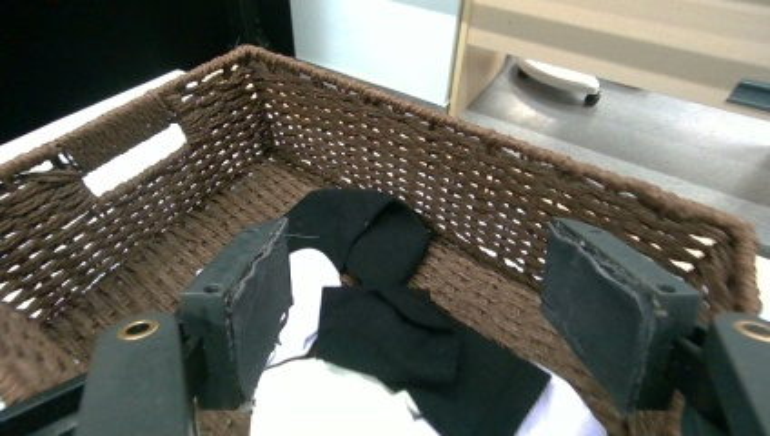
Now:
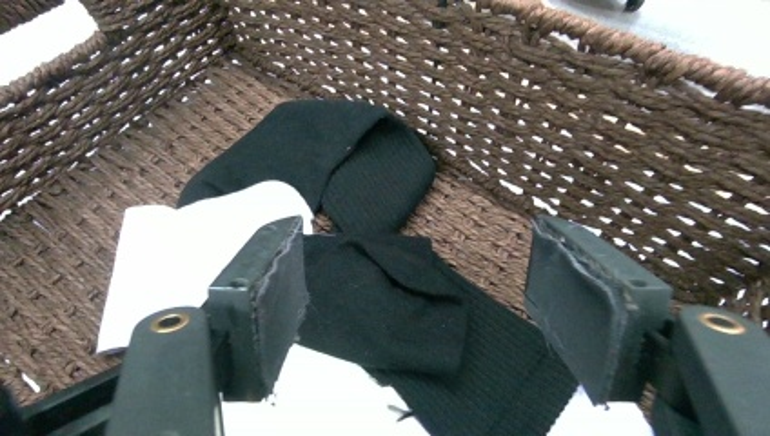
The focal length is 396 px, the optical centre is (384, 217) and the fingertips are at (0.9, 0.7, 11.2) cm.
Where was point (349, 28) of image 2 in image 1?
[365, 139]
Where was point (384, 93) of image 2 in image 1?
[389, 183]
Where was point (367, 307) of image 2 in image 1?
[386, 337]
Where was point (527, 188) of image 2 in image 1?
[499, 251]
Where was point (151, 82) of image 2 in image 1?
[212, 176]
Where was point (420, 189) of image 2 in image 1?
[419, 254]
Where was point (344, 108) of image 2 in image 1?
[361, 194]
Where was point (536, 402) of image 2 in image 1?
[512, 404]
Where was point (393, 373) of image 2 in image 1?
[407, 385]
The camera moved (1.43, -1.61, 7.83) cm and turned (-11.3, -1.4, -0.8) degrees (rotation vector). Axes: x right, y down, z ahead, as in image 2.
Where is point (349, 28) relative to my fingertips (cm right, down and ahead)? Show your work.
Same point in image 1: (365, 139)
Lens distortion: small
Corrected for the turn = (365, 139) rotated by (11.3, 1.4, 0.8) degrees = (376, 53)
Shift in x = 376 - 349 = 27 px
Pixels from centre = 376 - 384 = -8 px
Depth = (focal length * move right - pixels from centre * move ahead) / shift = (396 * 1.43 - (-8) * 7.83) / 27 = (566.28 - (-62.64)) / 27 = 628.92 / 27 = 23.3 cm
Right of the camera = (x - centre x) * depth / focal length = (349 - 384) * 23.3 / 396 = -2.1 cm
Down from the camera = (y - centre y) * depth / focal length = (28 - 217) * 23.3 / 396 = -11.1 cm
From the fingertips = (right, down, depth) - fingertips = (-2.1, -11.1, 23.3) - (0.9, 0.7, 11.2) = (-3.0, -11.8, 12.1) cm
Between the fingers? no
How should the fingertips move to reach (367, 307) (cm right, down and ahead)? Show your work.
Same point in image 1: (386, 337)
Lens distortion: small
Corrected for the turn = (386, 337) rotated by (11.3, 1.4, 0.8) degrees = (394, 256)
Shift in y = 256 - 307 = -51 px
Pixels from centre = 256 - 217 = 39 px
Depth = (focal length * move down - pixels from centre * move ahead) / shift = (396 * (-1.61) - 39 * 7.83) / (-51) = (-637.56 - 305.37) / (-51) = -942.93 / (-51) = 18.5 cm
Right of the camera = (x - centre x) * depth / focal length = (367 - 384) * 18.5 / 396 = -0.8 cm
Down from the camera = (y - centre y) * depth / focal length = (307 - 217) * 18.5 / 396 = 4.2 cm
From the fingertips = (right, down, depth) - fingertips = (-0.8, 4.2, 18.5) - (0.9, 0.7, 11.2) = (-1.7, 3.5, 7.3) cm
Between the fingers? no
